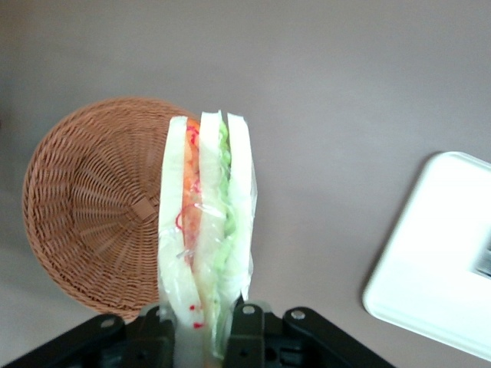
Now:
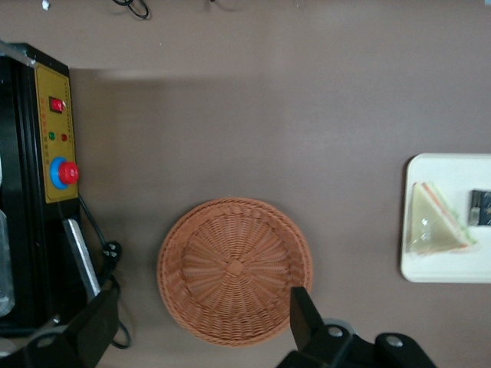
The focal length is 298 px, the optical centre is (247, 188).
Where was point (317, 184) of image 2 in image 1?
[297, 139]
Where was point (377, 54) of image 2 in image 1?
out of view
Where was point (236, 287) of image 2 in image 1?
[137, 236]
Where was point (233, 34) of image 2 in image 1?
out of view
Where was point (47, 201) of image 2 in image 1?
out of view
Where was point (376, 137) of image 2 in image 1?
[402, 105]
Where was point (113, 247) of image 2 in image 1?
out of view
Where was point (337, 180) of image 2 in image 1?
[327, 144]
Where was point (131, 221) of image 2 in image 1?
[24, 93]
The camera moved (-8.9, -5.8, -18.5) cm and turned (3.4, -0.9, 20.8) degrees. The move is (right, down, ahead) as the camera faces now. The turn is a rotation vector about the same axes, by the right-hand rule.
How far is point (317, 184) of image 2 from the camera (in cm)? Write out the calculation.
Same point in image 1: (297, 139)
Lens distortion: small
With the camera's turn undone = (297, 139) rotated by (-3.4, 0.9, -20.8) degrees = (284, 141)
Shift in y = 141 - 184 = -43 px
Pixels from centre = 141 - 188 = -47 px
Depth = (focal length * move down - pixels from centre * move ahead) / shift = (298 * (-5.8) - (-47) * (-18.5)) / (-43) = (-1728.4 - 869.5) / (-43) = -2597.9 / (-43) = 60.4 cm
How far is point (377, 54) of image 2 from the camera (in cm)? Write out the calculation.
Same point in image 1: out of view, so can't triangulate
Estimated depth ~ 58.1 cm
